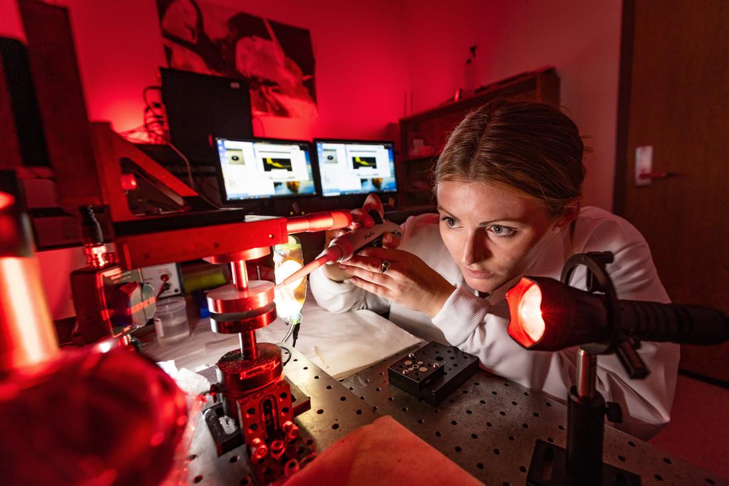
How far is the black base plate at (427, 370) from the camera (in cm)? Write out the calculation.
Edge pixels: (388, 380), (479, 362)
True span ≈ 17.4 cm
Apparent span = √((479 - 388)² + (380 - 362)²) = 93 px
Focal length ≈ 310 px
Distance from the camera = focal length · true span / apparent span = 310 · 17.4 / 93 = 58.0 cm
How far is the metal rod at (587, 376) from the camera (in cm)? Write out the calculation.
Edge pixels: (586, 351), (584, 397)
True span ≈ 5.1 cm
Apparent span = √((586 - 584)² + (397 - 351)²) = 46 px
Distance from the camera = focal length · true span / apparent span = 310 · 5.1 / 46 = 34.4 cm
